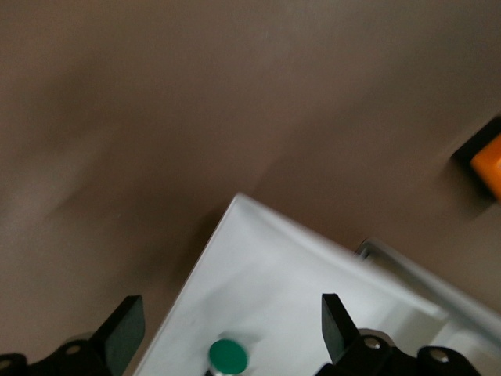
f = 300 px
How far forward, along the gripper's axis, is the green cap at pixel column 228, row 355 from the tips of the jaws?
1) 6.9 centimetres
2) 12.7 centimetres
2) 12.7 centimetres
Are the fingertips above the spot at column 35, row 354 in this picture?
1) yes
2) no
1) yes
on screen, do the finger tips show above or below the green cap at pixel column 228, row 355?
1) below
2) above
2) above
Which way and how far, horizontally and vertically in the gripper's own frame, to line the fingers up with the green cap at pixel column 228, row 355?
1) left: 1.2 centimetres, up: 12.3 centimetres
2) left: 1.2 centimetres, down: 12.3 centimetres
2) left: 1.2 centimetres, down: 12.3 centimetres
